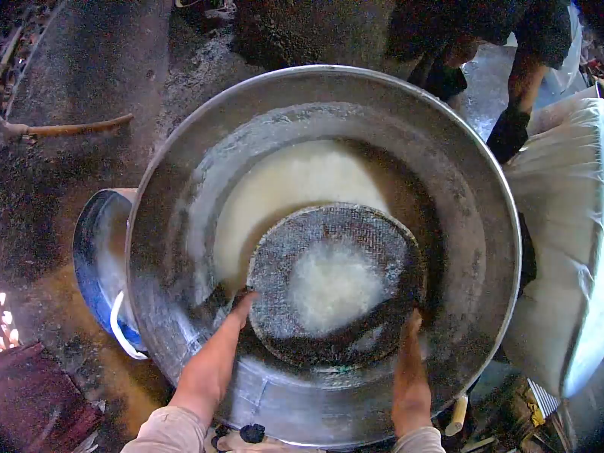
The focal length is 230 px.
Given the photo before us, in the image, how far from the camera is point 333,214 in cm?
65.6

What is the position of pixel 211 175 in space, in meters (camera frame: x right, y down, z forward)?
(-0.215, -0.123, 0.520)

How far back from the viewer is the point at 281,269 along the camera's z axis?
0.710m

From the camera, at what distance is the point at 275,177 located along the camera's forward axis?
714 mm

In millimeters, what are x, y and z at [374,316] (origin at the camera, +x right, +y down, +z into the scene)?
(231, 286, 677)

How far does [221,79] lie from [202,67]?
0.536ft

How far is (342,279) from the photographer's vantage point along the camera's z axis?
2.350 feet

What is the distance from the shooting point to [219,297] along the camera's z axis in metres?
0.714

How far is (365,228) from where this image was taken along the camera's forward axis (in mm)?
663

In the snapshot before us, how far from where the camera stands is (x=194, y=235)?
0.590 meters

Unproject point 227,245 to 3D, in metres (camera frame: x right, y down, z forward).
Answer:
(-0.256, 0.066, 0.776)

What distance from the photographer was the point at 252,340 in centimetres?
65.2

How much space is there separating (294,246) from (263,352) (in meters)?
0.355

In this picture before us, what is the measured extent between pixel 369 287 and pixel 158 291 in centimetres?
60.4

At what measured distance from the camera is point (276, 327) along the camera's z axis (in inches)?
28.10
